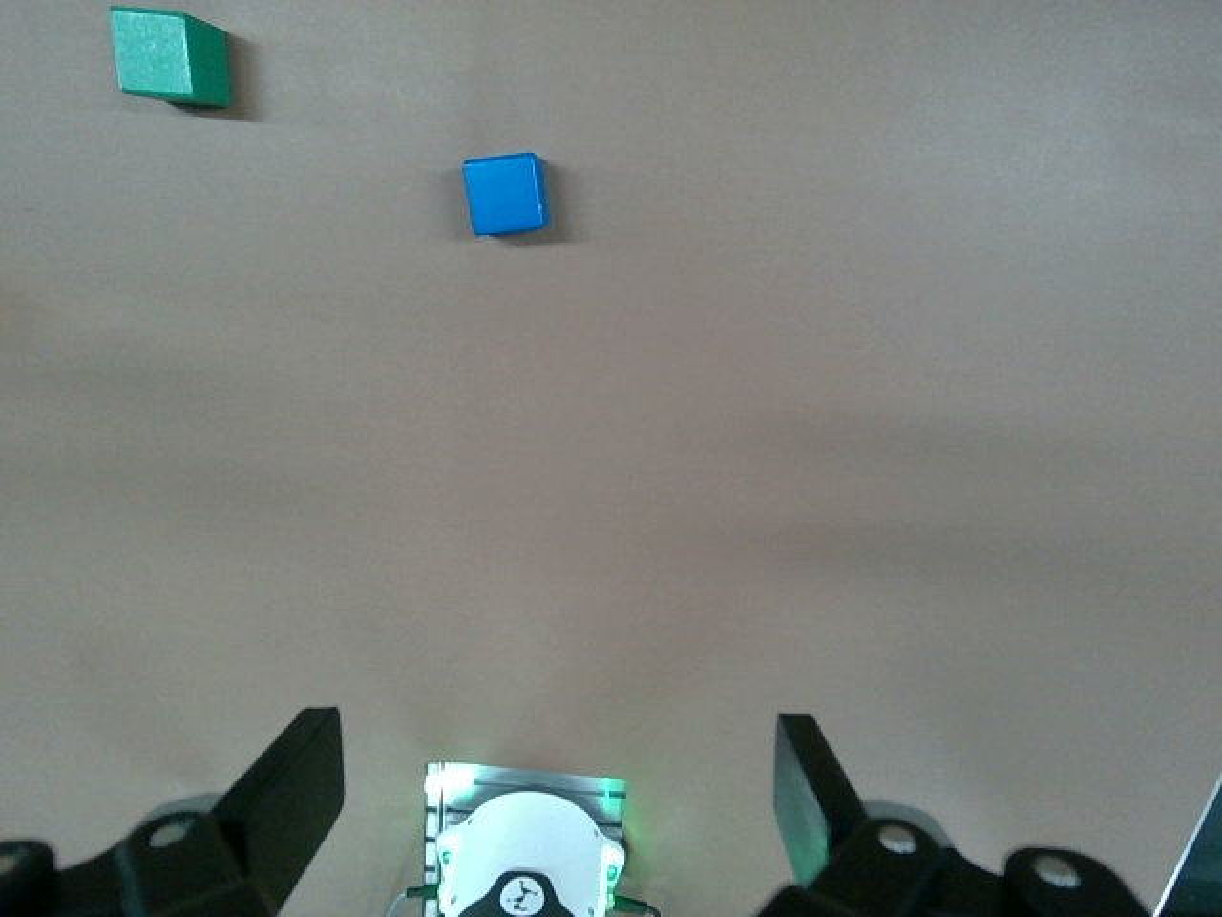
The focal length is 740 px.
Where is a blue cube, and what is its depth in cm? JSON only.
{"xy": [506, 197], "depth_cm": 51.0}
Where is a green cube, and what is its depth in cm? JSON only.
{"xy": [168, 54], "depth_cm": 47.7}
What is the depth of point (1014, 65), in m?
0.520
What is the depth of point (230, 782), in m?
0.728
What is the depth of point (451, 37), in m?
0.517
